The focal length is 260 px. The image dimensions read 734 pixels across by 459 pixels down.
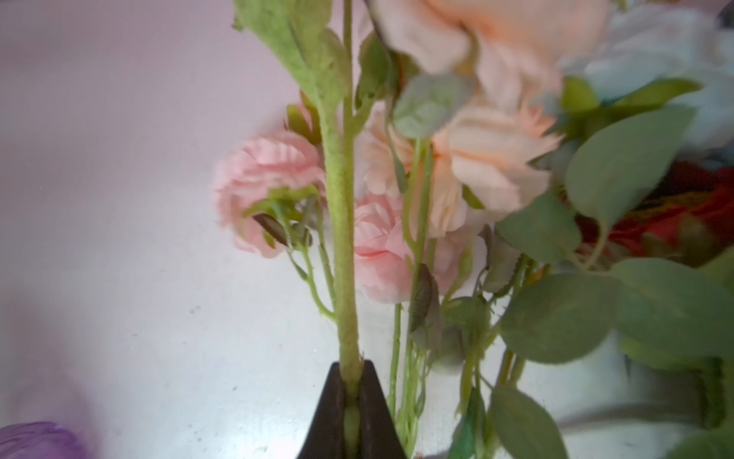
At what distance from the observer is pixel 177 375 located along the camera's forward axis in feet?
0.64

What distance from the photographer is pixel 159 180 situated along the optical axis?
0.713 ft

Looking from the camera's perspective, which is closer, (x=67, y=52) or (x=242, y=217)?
(x=242, y=217)

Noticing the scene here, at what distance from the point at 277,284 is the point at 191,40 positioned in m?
0.22

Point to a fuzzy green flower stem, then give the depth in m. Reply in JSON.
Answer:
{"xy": [341, 238], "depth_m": 0.076}

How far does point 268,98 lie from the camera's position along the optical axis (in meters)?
0.21

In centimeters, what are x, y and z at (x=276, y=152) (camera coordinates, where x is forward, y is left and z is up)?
(15.2, 4.5, 4.2)

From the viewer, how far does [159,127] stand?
0.22 metres

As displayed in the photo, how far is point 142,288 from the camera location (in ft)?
0.68

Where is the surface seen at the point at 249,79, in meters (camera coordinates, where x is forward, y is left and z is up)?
(0.215, 0.085, 0.117)

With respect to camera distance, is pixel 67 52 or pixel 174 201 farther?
pixel 67 52

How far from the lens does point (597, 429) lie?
0.15m

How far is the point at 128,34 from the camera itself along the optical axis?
9.63 inches

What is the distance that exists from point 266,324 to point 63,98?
291 mm

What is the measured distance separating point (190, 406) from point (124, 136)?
0.22 meters

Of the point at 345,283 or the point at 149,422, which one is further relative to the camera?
the point at 149,422

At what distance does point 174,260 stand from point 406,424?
0.667 ft

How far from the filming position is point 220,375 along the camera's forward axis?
188 mm
